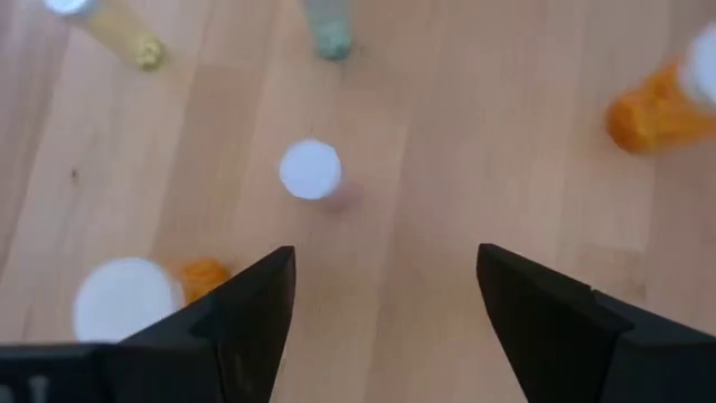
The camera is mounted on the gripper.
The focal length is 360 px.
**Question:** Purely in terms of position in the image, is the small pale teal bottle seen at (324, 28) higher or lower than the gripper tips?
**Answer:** In the image, the small pale teal bottle seen at (324, 28) appears higher than the gripper tips.

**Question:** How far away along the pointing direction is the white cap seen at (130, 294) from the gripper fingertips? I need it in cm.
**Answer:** Roughly 3.3 centimetres.

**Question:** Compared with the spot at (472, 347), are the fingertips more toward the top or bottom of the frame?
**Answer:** The fingertips are nearer the top of the frame than the spot at (472, 347).

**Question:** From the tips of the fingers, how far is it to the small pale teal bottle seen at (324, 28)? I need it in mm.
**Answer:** About 143 millimetres straight-line.

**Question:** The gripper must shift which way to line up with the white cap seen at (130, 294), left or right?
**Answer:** Left, I think.

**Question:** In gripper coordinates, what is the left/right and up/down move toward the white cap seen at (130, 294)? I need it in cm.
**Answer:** You'd move 10.7 centimetres left and 3.5 centimetres down.

